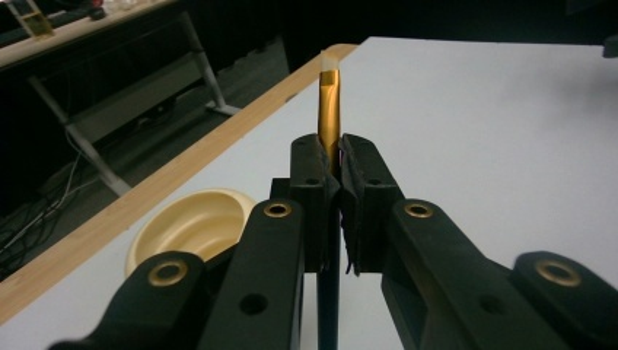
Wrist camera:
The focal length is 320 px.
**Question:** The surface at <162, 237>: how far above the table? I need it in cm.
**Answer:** 7.6

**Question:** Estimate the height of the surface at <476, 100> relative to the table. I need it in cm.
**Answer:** 0.0

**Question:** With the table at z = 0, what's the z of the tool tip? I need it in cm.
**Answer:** 17.7

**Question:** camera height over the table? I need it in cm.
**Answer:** 25.2

